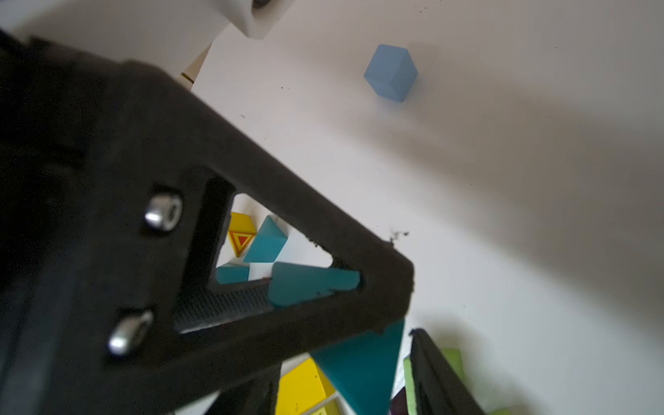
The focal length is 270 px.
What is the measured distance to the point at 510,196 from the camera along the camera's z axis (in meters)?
0.180

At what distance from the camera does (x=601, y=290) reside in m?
0.151

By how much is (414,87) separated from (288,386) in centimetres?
26.1

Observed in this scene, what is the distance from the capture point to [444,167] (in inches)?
8.09

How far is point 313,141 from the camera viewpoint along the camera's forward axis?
276 millimetres

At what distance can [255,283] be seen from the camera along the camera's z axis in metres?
0.086

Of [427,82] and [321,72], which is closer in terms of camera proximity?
[427,82]

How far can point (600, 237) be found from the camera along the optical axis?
0.154m

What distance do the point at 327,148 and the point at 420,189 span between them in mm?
100

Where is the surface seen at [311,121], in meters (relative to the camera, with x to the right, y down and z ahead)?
(-0.021, -0.085, 0.281)

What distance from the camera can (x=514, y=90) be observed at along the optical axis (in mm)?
189

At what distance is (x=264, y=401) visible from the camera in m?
0.085

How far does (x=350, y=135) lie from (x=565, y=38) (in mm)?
168

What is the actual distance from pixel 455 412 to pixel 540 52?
223 millimetres

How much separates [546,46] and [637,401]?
0.666 ft

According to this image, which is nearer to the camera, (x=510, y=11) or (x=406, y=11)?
(x=510, y=11)

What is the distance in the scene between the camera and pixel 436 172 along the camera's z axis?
0.208 metres

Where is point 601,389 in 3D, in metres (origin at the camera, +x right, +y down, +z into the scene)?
(0.144, 0.090, 0.146)

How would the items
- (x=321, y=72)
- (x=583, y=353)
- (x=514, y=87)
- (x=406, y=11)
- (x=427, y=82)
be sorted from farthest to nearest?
(x=321, y=72) > (x=406, y=11) > (x=427, y=82) > (x=514, y=87) > (x=583, y=353)

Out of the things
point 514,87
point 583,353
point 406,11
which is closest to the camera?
point 583,353

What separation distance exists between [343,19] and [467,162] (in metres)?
0.200

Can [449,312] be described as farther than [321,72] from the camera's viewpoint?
No

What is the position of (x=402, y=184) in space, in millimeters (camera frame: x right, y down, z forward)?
(58, -18, 220)
